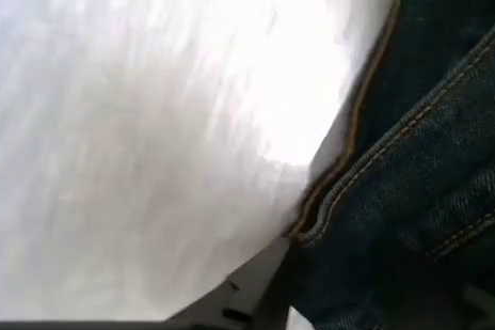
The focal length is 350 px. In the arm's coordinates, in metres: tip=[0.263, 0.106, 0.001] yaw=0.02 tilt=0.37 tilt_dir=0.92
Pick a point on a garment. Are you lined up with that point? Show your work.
Garment: pixel (481, 181)
Where the gripper would land: (329, 250)
Gap right in the image: about 0.035 m
Gap up in the image: about 0.023 m
Image right, in the arm's axes = (cos(yaw), sin(yaw)) = (cos(0.02), sin(0.02)) = (1.000, 0.020)
Image up, in the arm's axes = (-sin(yaw), cos(yaw)) = (-0.020, 1.000)
Move = gap right * image right + gap up * image up = 0.035 * (1.000, 0.020) + 0.023 * (-0.020, 1.000) = (0.035, 0.024) m
Goal = tip + move = (0.263, 0.106) + (0.035, 0.024) = (0.298, 0.130) m
Length of the move = sqrt(0.035^2 + 0.024^2) = 0.042 m
Lined up (within 0.02 m)? 0.042 >= 0.02, so no
